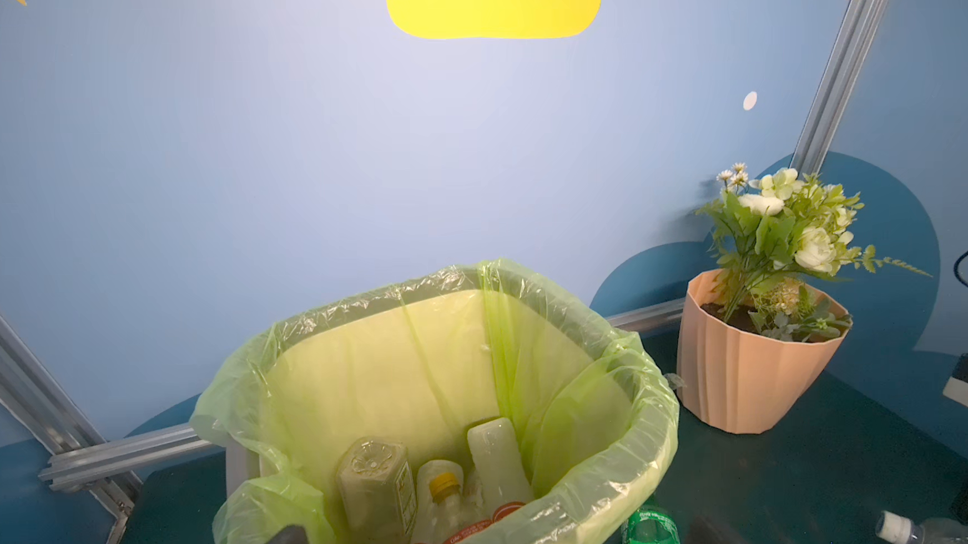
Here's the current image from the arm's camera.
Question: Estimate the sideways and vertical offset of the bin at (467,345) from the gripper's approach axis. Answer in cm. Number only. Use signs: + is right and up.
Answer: (-2.0, -10.6)

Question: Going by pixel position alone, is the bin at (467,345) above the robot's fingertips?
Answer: Yes

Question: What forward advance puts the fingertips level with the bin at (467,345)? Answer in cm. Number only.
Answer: 27.3

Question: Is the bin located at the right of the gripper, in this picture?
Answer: No

